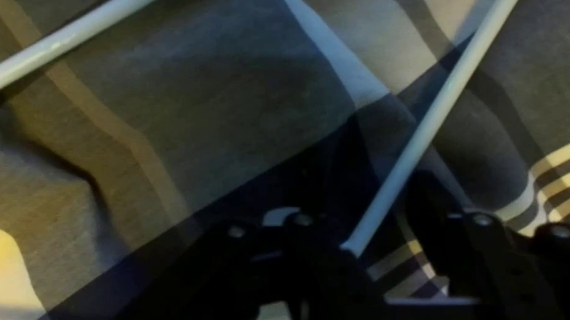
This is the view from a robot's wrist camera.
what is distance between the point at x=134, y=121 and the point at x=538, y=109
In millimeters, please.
152 mm.

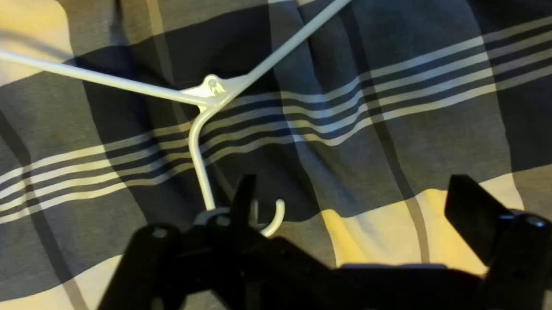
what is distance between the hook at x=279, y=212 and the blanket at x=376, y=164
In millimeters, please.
80 mm.

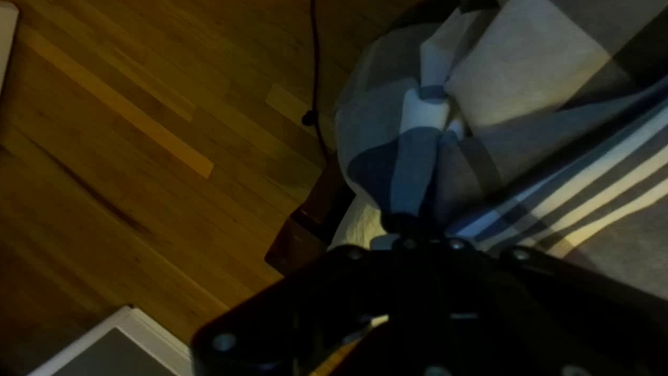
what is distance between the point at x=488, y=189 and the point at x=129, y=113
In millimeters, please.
1341 mm.

